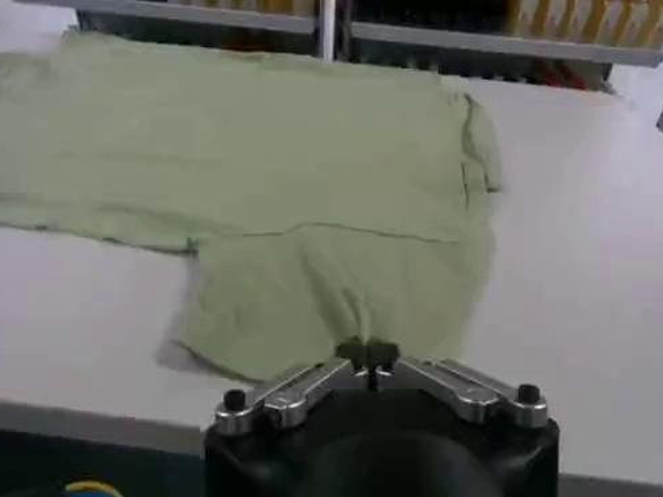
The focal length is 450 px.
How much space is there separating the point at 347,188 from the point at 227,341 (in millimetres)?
179

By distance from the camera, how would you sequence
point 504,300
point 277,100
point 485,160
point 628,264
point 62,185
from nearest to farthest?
point 504,300 < point 628,264 < point 62,185 < point 485,160 < point 277,100

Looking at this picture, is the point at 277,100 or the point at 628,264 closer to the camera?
the point at 628,264

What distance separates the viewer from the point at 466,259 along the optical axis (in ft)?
0.977

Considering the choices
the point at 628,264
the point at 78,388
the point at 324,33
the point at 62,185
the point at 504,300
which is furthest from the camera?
the point at 324,33

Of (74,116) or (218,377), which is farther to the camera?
(74,116)

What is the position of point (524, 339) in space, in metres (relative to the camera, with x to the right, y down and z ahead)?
(0.108, 0.051, 0.242)

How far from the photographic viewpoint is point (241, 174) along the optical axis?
1.235 feet

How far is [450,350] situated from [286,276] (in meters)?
0.105

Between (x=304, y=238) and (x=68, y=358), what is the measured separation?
15.0 cm

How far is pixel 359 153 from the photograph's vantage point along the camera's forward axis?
421mm

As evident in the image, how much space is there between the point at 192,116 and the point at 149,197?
16.4 cm

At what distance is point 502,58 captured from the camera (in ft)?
4.816

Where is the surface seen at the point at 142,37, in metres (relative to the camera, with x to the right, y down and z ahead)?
(-0.642, -0.720, 1.567)

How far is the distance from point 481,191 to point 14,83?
51.7 cm

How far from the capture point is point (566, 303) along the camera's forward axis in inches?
10.53

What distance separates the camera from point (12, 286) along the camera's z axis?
0.258 meters

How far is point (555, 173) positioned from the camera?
0.416m

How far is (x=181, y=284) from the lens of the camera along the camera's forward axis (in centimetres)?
26.6

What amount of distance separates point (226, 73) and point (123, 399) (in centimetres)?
48.8

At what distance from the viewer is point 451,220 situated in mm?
335

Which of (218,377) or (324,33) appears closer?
(218,377)

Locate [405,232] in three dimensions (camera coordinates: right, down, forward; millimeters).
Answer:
(53, -11, 317)
